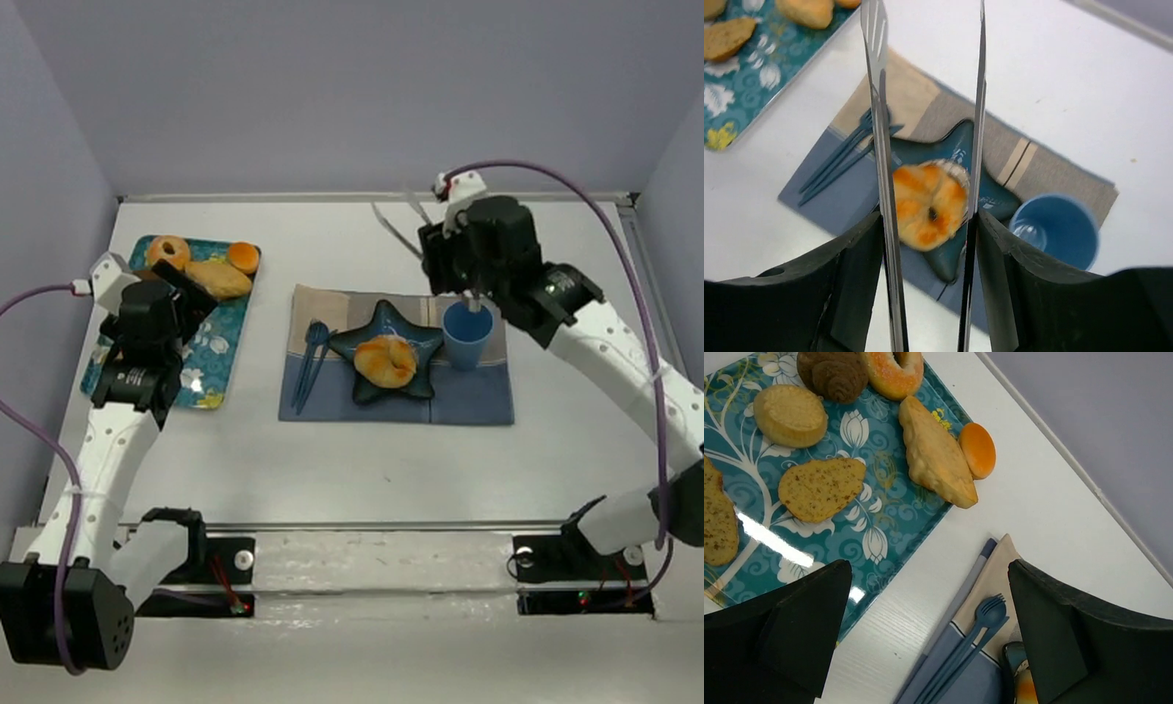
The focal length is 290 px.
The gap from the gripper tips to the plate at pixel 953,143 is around 26.4 centimeters.
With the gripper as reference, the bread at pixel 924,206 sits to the left.
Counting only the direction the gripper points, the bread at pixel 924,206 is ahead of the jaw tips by 12.2 centimeters.
